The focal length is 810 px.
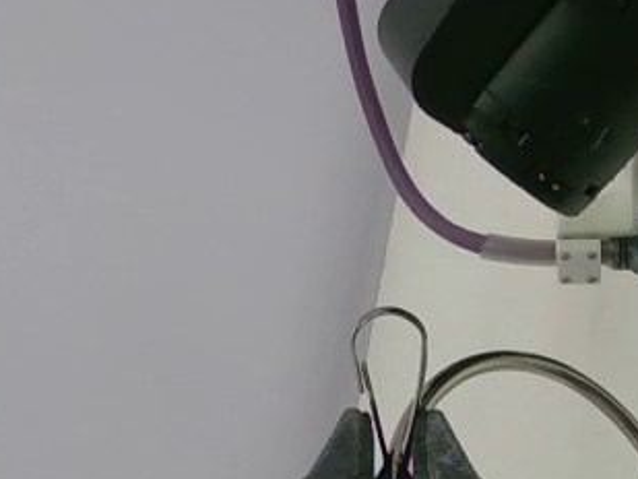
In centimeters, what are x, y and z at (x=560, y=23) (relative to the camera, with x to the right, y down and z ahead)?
(5.3, -4.7, 17.8)

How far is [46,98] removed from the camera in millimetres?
710

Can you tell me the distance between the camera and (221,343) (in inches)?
28.56

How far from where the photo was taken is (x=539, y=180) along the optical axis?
189 millimetres

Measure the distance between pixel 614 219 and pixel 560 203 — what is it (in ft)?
0.260

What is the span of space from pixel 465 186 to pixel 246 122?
221 mm

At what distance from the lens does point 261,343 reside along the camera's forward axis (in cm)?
73.8

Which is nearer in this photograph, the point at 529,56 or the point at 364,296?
the point at 529,56

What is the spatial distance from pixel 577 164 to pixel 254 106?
607 millimetres

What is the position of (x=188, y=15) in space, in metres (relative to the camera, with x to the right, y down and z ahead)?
(-0.114, -0.198, 0.766)

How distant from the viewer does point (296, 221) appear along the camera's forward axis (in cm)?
77.0

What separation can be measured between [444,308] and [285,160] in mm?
228

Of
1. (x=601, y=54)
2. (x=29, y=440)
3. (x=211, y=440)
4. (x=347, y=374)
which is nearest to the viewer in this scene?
(x=601, y=54)

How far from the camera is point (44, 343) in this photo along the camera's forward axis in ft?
2.214

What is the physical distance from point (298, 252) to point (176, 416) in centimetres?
18.5

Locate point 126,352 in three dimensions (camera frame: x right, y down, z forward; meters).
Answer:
(-0.161, 0.096, 0.696)

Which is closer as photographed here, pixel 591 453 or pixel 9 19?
pixel 591 453

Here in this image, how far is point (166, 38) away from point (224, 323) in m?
0.257

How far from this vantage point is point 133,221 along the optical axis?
0.717m

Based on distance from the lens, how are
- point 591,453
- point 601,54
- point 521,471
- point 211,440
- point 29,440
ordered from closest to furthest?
point 601,54 < point 591,453 < point 521,471 < point 29,440 < point 211,440

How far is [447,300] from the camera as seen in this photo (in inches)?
25.17

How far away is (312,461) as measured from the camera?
736 mm

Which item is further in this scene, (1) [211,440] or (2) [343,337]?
(2) [343,337]
